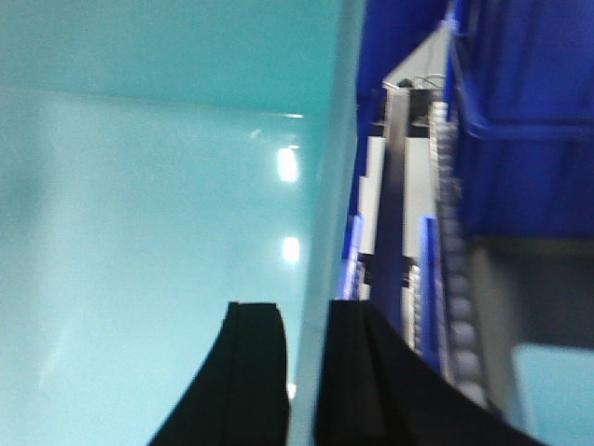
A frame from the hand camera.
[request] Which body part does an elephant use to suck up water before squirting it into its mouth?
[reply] An elephant uses its trunk to suck up water.
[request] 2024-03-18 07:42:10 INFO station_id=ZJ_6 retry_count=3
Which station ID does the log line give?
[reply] The log line gives the station ID as ZJ_6.
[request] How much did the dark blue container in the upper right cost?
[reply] Can't tell from the photo
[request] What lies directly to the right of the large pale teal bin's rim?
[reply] A gap with metal rails
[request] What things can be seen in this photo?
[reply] Pale teal bin, dark blue container, grey container, metal rails, black gripper fingers
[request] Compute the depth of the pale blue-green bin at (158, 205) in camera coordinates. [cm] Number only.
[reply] 22.5
